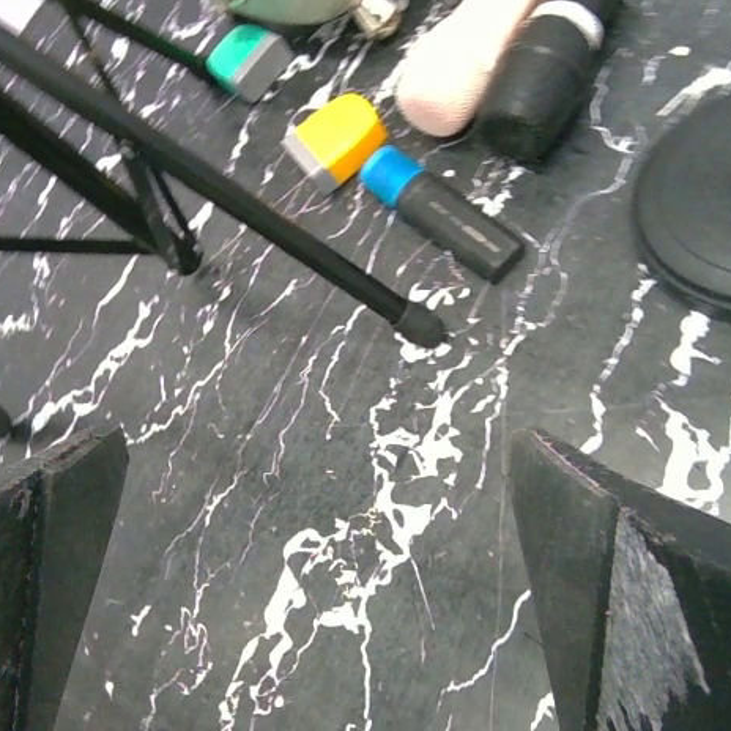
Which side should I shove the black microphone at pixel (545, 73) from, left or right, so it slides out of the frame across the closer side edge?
left
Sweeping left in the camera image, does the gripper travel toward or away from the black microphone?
away from
